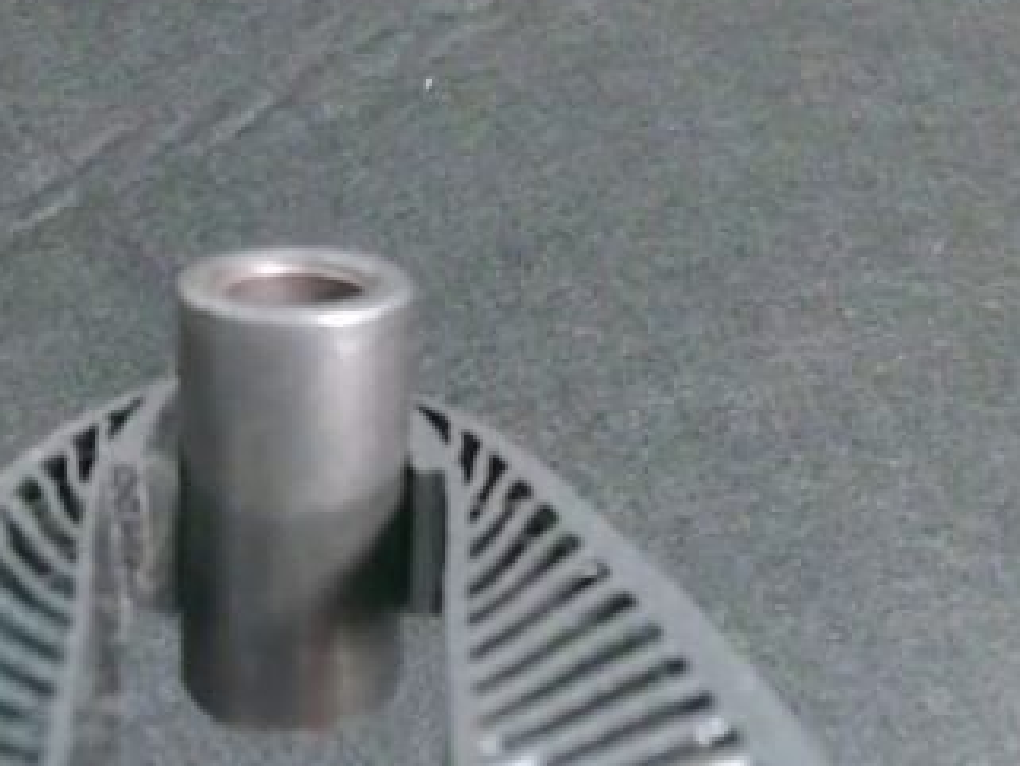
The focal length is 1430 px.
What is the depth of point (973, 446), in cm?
23.7
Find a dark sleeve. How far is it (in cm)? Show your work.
Position in the image: (290, 462)
Edges: (295, 249), (295, 729)
Apparent size = 729 − 249 = 480 px
True size ≈ 4.1 cm
Depth = focal length × true size ÷ apparent size = 1430 × 4.1 ÷ 480 = 12.2 cm
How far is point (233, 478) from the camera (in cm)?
11.8
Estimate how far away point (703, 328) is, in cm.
24.5
